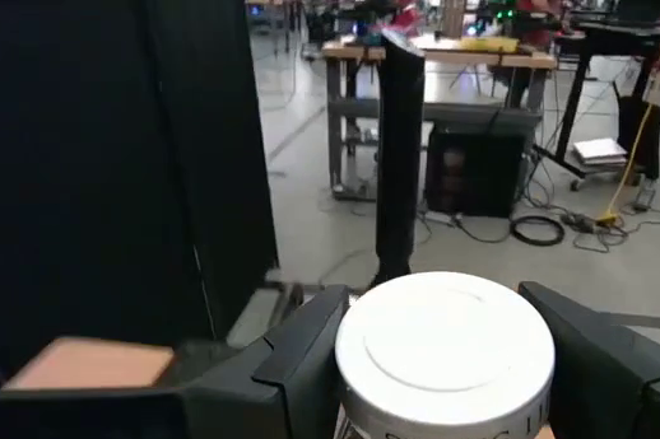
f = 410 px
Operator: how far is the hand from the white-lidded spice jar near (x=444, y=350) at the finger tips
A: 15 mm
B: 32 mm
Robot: B
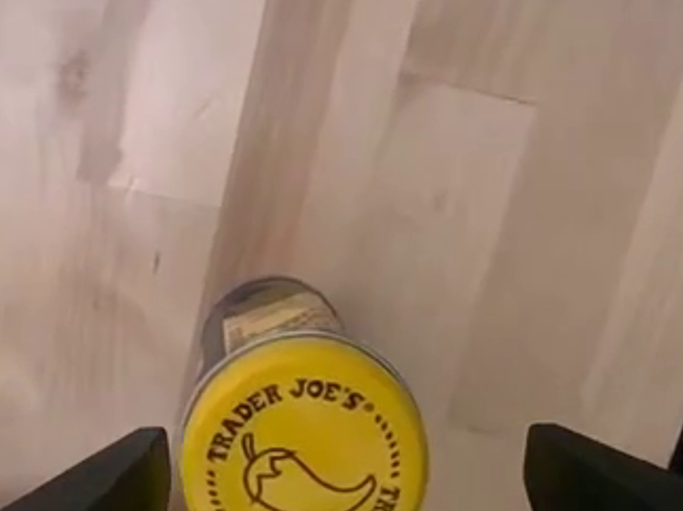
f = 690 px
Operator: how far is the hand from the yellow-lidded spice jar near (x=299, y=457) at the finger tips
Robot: 22 mm
